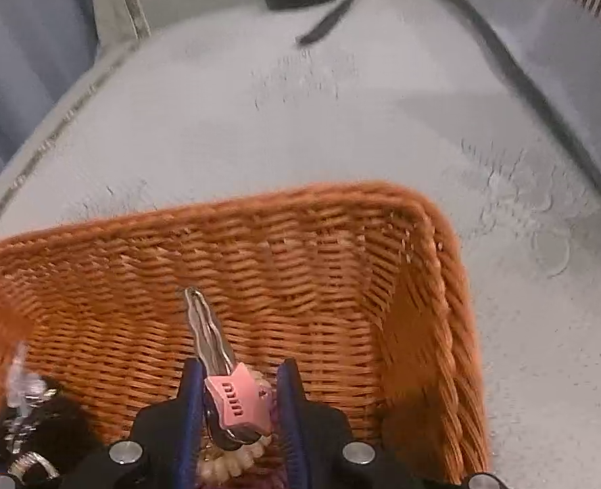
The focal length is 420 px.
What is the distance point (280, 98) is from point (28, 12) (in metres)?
0.718

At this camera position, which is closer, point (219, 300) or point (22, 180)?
point (219, 300)

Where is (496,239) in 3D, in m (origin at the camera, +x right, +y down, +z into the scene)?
(0.126, -0.005, 0.246)

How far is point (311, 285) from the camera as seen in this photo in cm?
20.8

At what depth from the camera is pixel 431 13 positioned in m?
0.562

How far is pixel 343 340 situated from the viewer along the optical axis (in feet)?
0.655

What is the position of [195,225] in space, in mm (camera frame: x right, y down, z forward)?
(-51, -10, 201)

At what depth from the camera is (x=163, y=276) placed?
0.218m

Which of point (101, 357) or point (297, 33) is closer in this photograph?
point (101, 357)

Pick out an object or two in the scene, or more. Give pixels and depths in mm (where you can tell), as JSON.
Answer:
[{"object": "patterned folded quilt", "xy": [583, 4]}, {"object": "pink-capped key", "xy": [234, 396], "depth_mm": 115}, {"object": "coils", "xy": [238, 477], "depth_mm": 141}, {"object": "orange wicker basket", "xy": [312, 254], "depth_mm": 201}, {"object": "silver blade", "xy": [207, 332]}]

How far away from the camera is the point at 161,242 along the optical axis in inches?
8.20

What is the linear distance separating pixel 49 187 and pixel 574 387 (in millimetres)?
505

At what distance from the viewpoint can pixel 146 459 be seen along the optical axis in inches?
2.74

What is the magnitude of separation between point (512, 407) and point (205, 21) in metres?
0.846

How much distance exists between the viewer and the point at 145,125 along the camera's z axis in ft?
1.460

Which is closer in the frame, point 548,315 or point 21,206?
point 548,315

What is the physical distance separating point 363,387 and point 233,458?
0.225ft

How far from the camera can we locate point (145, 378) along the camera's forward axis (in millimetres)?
203
